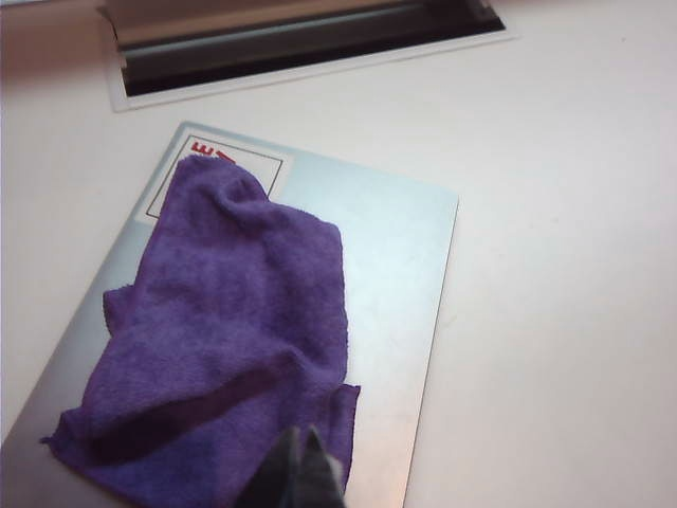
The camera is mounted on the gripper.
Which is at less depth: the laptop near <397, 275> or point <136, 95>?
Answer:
The laptop near <397, 275> is closer.
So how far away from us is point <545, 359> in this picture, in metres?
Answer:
Close to 0.346 m.
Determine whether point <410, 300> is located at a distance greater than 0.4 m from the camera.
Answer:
no
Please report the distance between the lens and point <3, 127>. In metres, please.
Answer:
0.396 m or so.
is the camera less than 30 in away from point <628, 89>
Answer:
yes
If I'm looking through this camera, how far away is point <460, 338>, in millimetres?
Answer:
That's 348 mm.
